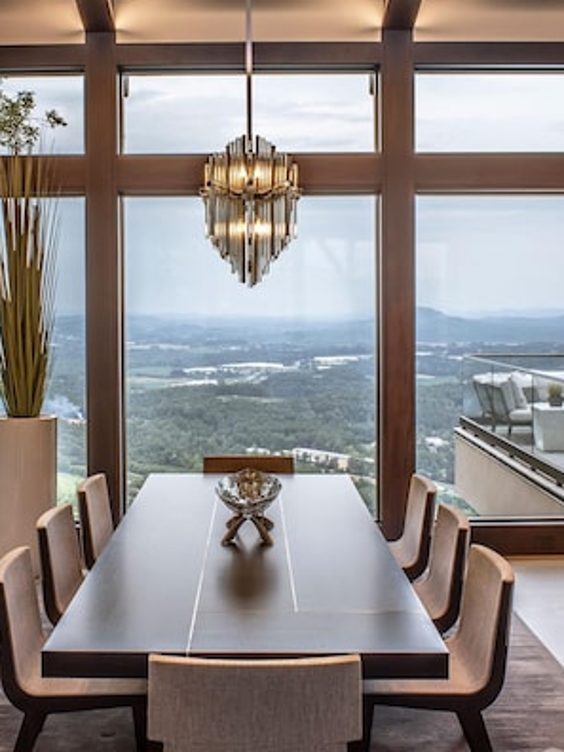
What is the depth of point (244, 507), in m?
2.945
